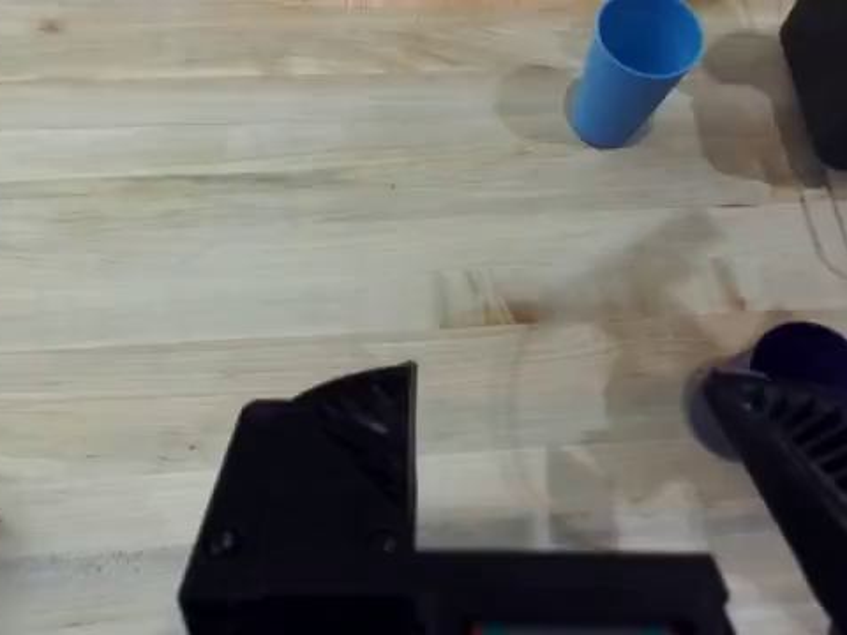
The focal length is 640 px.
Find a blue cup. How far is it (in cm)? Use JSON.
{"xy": [646, 44], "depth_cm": 49.1}
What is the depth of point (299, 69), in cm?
54.3
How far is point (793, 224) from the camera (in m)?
0.52
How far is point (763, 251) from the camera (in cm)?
51.3
